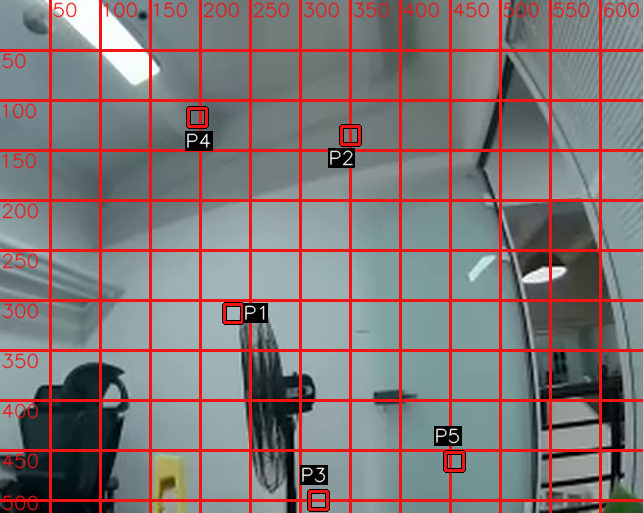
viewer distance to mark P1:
2.33 metres.
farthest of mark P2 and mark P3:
Mark P2.
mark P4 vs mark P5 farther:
Mark P4.
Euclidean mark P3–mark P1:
1.35 metres.
